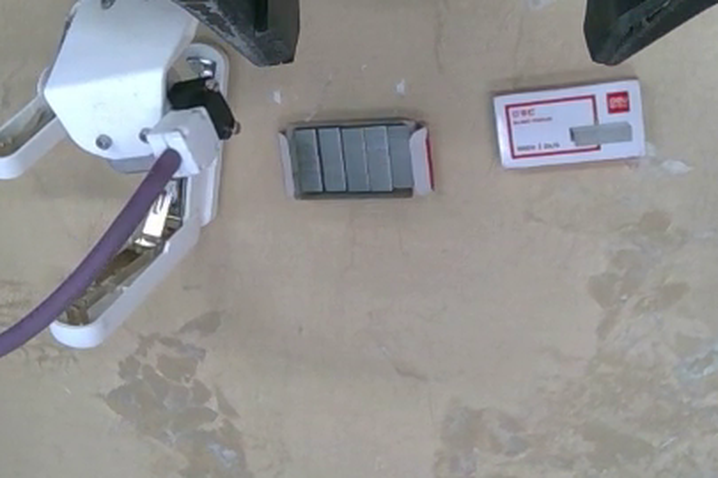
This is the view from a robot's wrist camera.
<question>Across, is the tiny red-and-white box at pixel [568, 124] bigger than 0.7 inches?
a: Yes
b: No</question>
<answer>a: Yes</answer>
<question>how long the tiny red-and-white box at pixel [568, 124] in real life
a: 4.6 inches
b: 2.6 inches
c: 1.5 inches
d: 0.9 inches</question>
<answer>b: 2.6 inches</answer>
